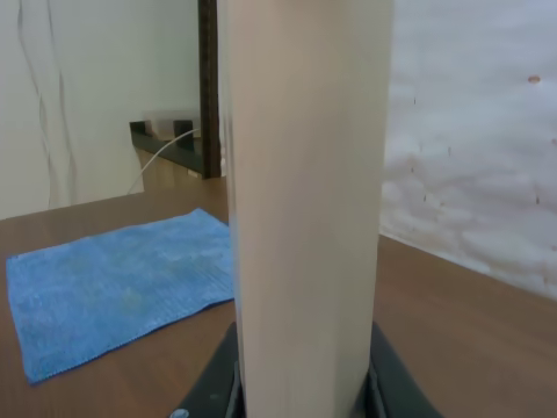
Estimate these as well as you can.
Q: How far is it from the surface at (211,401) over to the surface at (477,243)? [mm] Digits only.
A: 518
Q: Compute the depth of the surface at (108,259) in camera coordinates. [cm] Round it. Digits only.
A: 56
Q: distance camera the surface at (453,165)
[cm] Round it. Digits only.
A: 51
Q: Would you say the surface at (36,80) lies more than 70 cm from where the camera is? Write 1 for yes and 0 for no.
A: 1
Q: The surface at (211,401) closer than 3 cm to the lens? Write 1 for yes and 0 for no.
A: 0
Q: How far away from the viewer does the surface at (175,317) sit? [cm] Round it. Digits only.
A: 43
